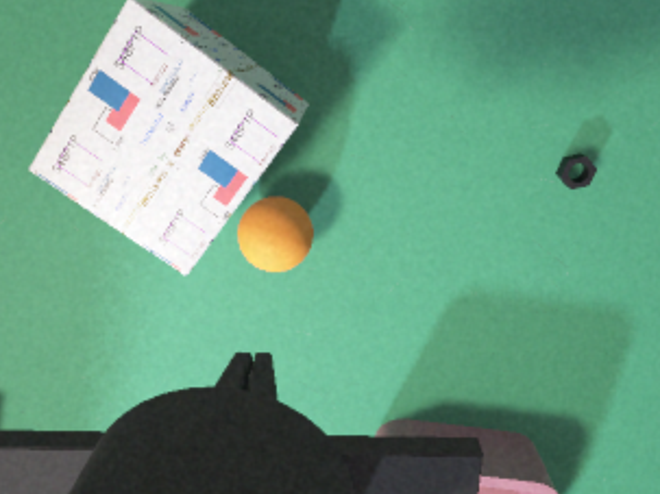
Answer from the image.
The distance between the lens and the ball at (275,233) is 27 centimeters.
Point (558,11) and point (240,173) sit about 18 centimeters from each other.
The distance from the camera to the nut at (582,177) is 30 centimeters.
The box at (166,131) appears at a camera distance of 22 centimeters.
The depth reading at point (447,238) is 31 centimeters.
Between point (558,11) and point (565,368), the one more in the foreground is point (558,11).
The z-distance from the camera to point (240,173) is 22 centimeters.
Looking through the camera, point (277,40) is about 28 centimeters away.
